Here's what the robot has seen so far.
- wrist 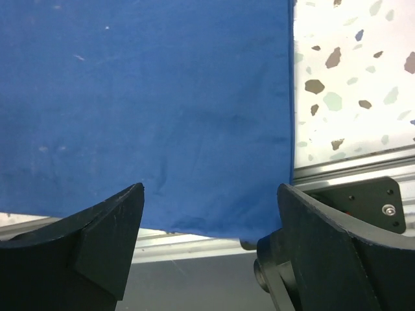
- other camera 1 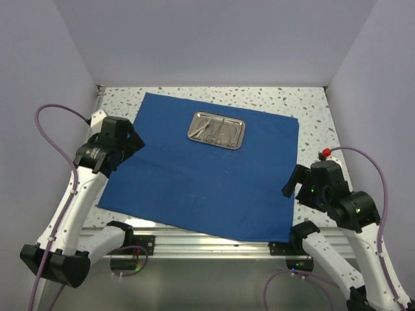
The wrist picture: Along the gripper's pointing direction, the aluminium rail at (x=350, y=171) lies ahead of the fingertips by 9.9 centimetres.
